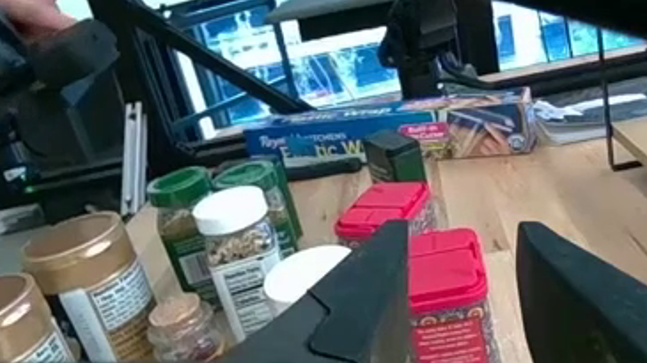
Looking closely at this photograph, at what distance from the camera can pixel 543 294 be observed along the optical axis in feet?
0.277

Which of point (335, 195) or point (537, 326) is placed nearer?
point (537, 326)

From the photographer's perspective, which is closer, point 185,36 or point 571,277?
point 571,277

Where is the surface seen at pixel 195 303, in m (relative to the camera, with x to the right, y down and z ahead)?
(-0.075, 0.073, 0.367)

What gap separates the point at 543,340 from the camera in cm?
8.6

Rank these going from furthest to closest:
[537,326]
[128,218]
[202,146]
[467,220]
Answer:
[202,146]
[128,218]
[467,220]
[537,326]

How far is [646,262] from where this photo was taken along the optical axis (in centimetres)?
36.8

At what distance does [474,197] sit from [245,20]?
3.069m

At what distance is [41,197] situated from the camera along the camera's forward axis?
2.872 ft

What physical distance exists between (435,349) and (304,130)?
1.440 ft

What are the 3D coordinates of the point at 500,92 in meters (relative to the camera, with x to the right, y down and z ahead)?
(0.187, -0.093, 0.584)

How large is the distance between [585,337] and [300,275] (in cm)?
20.3

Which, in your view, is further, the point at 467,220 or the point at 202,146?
the point at 202,146

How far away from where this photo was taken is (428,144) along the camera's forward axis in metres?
0.623

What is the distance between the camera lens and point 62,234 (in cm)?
38.1

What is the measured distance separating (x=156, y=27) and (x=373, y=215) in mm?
503

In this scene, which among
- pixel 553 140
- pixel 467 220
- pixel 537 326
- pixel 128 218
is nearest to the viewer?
pixel 537 326

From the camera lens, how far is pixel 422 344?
0.910ft

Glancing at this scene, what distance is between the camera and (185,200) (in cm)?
43.2

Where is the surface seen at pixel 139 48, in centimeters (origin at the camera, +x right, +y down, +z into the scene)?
(-23.1, -17.0, 76.5)

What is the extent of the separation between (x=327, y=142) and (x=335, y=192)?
0.081 m

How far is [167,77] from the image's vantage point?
2.717 ft

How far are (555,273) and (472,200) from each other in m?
0.450
